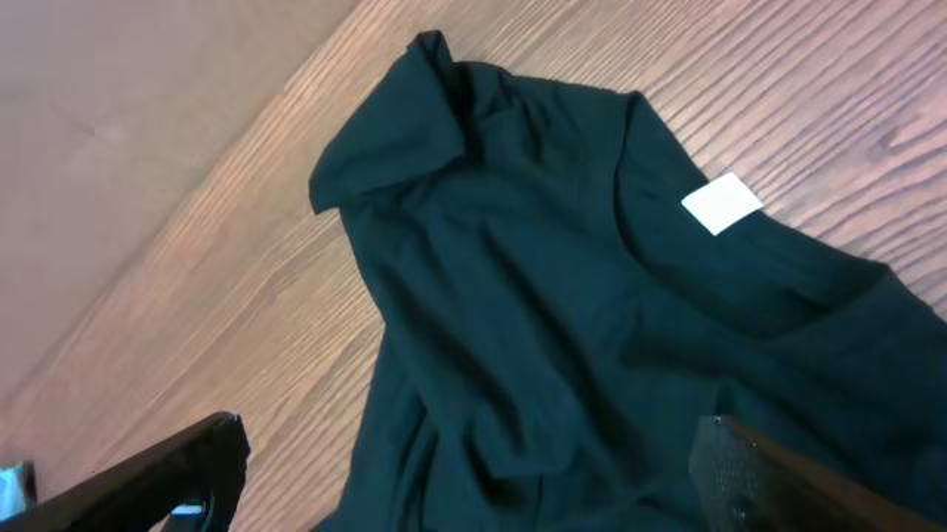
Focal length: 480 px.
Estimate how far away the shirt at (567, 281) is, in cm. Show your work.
Real span ≈ 32.8 cm
Edges: (364, 281), (900, 281)
Span in the image = 900 - 364 = 536 px
Depth = focal length × real span / span in the image = 480 × 32.8 / 536 = 29.4 cm
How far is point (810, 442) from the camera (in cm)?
24.6
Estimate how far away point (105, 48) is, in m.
0.37
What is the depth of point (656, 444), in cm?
28.3
